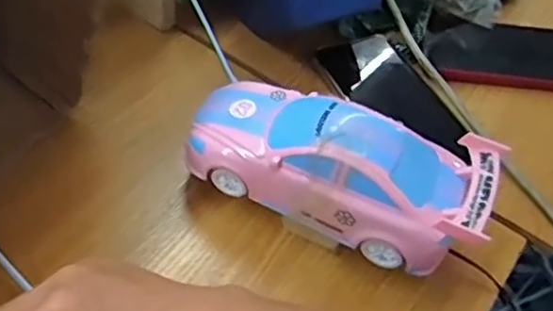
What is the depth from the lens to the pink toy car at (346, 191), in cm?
43.7
